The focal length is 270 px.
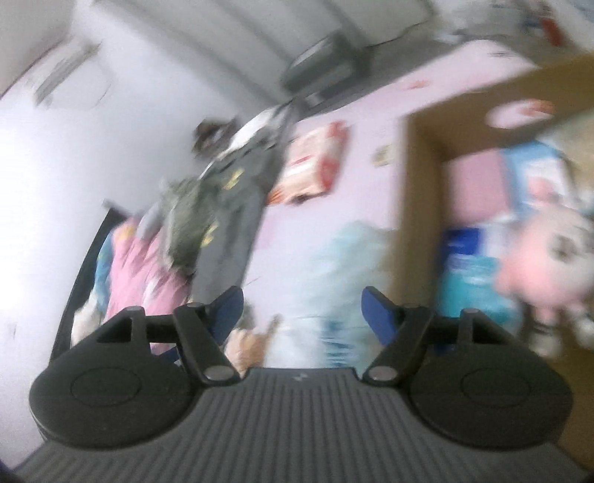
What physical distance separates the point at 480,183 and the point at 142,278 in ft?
2.896

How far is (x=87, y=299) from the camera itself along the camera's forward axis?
175.6cm

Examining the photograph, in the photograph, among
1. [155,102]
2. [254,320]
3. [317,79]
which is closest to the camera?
[254,320]

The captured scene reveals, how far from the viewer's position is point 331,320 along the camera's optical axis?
0.248 metres

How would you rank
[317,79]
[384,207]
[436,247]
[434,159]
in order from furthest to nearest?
[317,79] → [384,207] → [434,159] → [436,247]

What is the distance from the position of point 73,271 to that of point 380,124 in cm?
255.6

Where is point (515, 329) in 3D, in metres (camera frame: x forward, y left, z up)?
(0.168, -0.177, -0.084)

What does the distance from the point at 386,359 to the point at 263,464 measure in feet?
0.131

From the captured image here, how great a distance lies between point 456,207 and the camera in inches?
11.07

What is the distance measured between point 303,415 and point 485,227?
266 mm

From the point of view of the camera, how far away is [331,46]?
147.3cm

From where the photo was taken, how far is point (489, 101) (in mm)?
224

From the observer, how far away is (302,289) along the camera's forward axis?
0.283 meters

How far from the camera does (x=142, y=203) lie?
233.3 centimetres

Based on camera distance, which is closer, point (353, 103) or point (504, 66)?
point (504, 66)

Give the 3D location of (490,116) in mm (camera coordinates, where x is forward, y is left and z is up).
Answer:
(238, -210, 124)

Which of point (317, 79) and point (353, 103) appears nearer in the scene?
point (353, 103)

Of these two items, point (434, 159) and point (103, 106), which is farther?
point (103, 106)

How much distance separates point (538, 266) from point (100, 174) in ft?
9.374

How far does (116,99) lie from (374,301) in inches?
124.47

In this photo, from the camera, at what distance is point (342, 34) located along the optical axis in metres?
1.575

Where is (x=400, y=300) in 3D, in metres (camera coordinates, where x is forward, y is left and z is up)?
(0.203, -0.077, -0.057)

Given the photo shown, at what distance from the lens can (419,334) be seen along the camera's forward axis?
0.071 m
